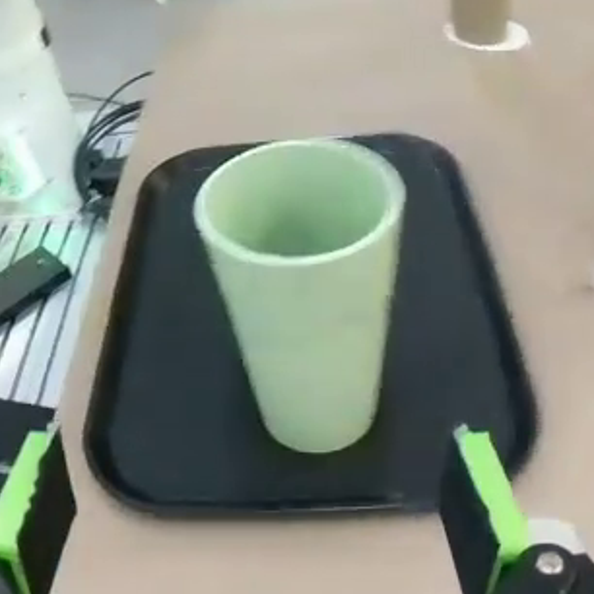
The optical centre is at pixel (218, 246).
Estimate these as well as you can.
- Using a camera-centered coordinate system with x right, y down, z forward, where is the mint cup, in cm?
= [3.8, -1.5, 34.4]
